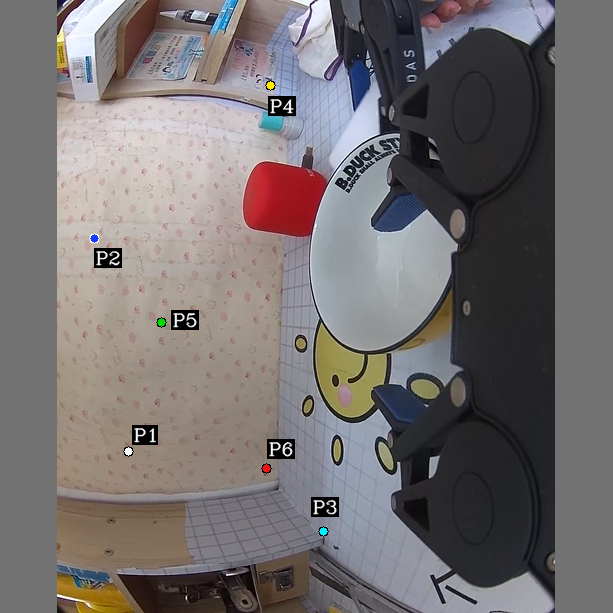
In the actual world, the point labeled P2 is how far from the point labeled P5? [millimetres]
135 millimetres
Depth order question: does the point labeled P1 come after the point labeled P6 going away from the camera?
no
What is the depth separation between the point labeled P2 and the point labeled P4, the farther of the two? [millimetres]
75 millimetres
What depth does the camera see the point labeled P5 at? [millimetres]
309 millimetres
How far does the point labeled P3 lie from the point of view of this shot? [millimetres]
268 millimetres
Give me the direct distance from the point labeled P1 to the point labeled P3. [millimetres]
266 millimetres
